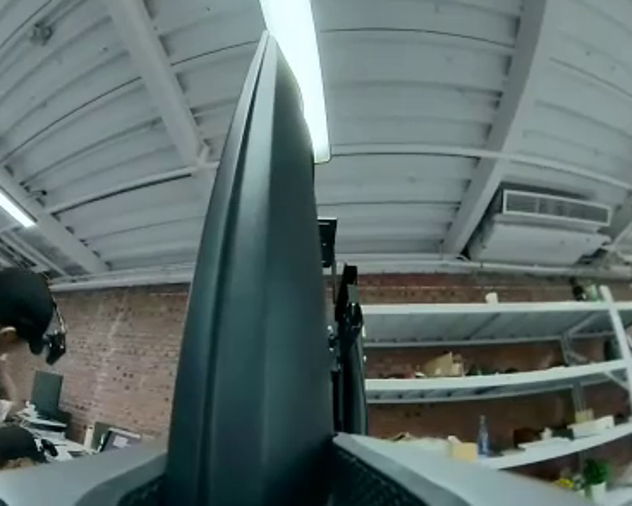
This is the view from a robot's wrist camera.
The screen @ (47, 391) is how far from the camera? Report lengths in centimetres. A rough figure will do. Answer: 137 centimetres
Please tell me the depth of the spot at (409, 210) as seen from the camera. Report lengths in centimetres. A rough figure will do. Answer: 230 centimetres
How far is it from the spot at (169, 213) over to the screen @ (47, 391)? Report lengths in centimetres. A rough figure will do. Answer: 212 centimetres
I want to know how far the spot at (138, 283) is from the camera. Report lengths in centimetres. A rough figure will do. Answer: 248 centimetres
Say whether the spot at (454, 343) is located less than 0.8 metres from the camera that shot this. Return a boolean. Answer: False
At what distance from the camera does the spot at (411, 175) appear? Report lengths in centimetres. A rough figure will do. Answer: 203 centimetres
